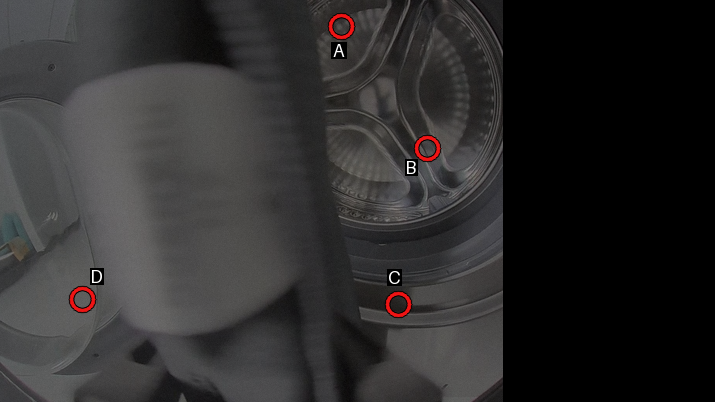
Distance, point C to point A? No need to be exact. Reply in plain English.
49 cm
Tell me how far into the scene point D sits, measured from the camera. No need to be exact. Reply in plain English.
Its depth is about 19 cm.
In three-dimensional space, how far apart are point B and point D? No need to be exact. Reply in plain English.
It comes to 60 cm.
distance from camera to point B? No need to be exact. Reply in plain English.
31 cm, roughly.
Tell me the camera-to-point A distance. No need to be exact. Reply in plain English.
It's roughly 30 cm from the lens.
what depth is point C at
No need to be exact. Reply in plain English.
Close to 17 cm.
